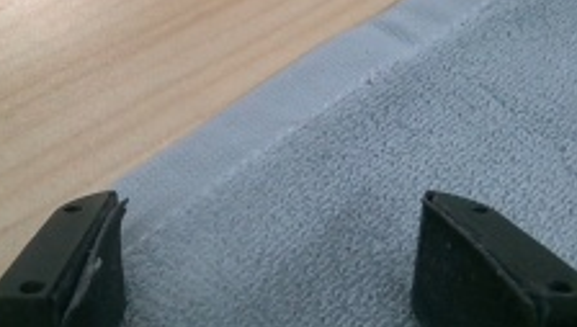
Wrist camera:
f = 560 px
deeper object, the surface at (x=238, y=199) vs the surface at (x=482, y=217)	the surface at (x=238, y=199)
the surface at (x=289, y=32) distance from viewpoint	0.157m
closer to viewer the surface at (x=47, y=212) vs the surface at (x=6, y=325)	the surface at (x=6, y=325)
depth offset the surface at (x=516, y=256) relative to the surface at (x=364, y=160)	-0.057m
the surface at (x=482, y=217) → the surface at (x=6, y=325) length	0.070m
